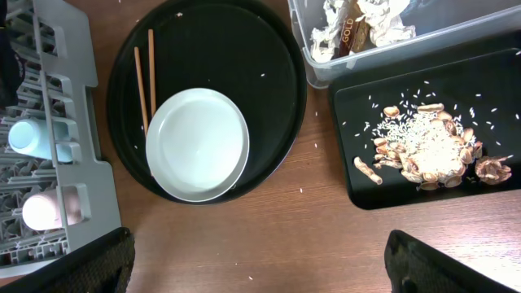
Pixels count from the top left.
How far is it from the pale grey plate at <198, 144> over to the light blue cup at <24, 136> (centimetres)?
Roughly 27.3 centimeters.

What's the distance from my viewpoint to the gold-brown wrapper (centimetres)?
I'd say 37.3 centimeters.

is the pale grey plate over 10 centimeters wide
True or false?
True

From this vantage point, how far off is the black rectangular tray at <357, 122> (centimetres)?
39.6 centimeters or so.

